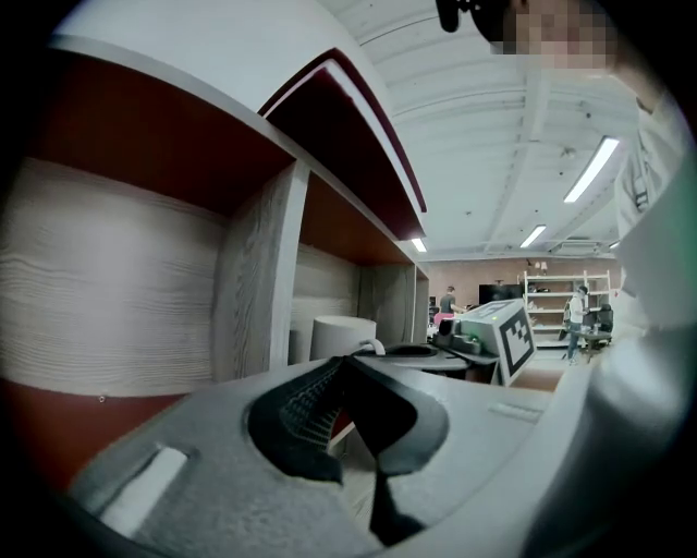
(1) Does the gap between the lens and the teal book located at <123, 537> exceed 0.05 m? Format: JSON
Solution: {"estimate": null}
(2) At which pixel can you see an upright wooden divider, and how far away, in meters? Format: JSON
Solution: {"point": [261, 273], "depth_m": 0.085}
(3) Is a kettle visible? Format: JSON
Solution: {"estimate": false}
